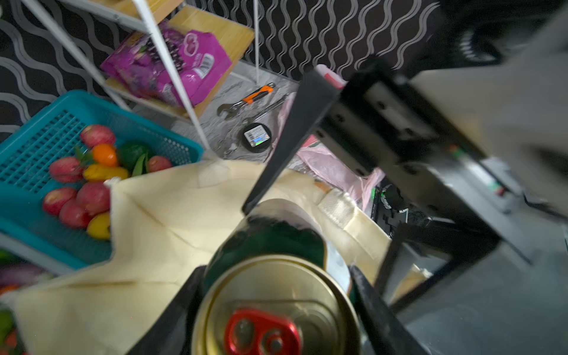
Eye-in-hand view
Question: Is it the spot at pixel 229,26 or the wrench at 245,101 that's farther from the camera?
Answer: The wrench at 245,101

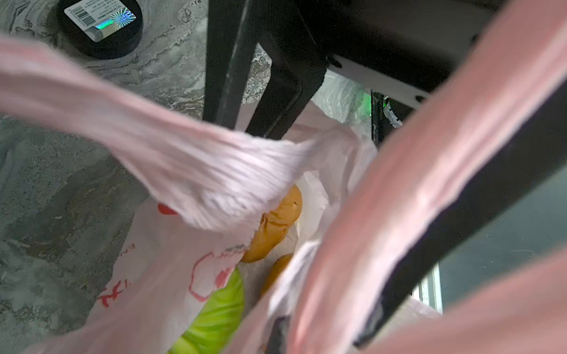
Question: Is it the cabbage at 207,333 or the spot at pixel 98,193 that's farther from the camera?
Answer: The spot at pixel 98,193

